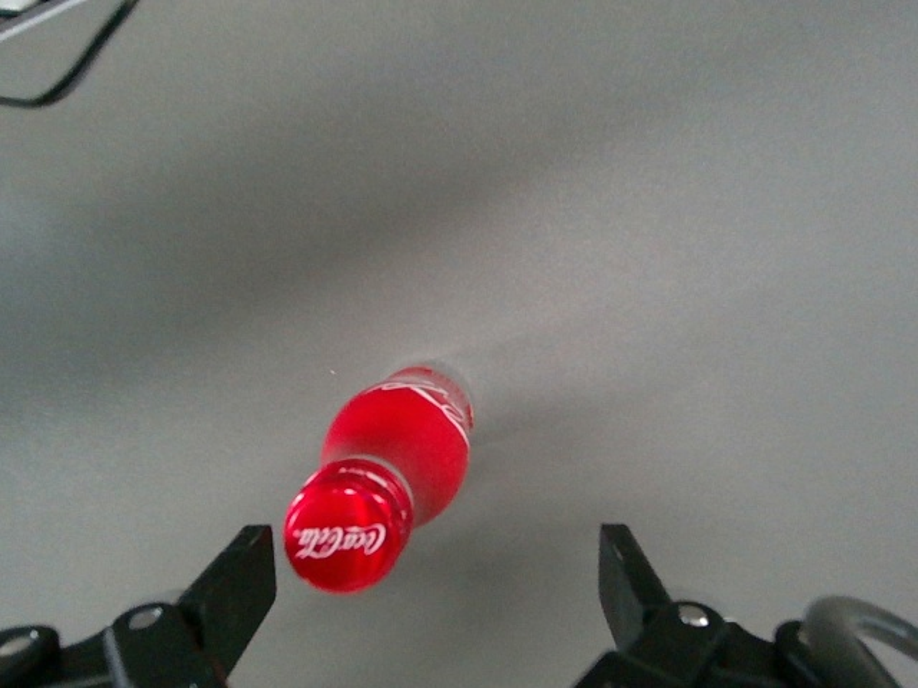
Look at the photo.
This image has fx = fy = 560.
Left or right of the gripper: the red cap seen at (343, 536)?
Left.
